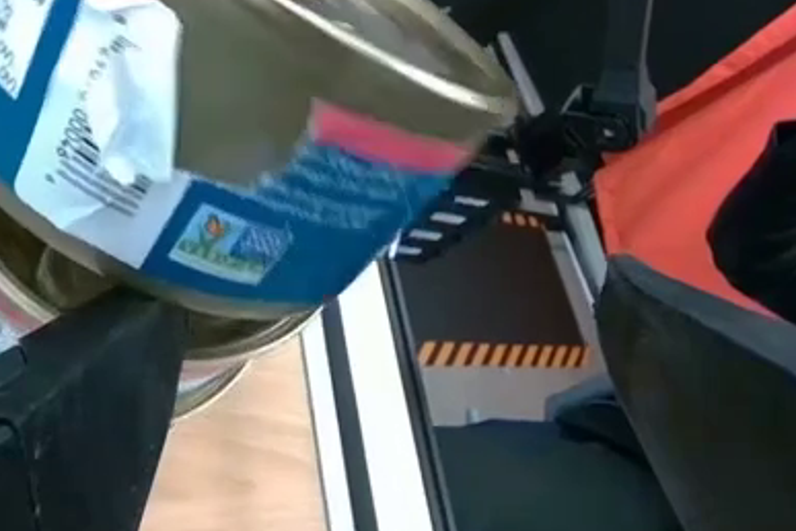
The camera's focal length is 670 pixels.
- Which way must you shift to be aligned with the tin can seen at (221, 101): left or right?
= left
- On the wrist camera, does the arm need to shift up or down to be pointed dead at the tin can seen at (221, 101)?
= up
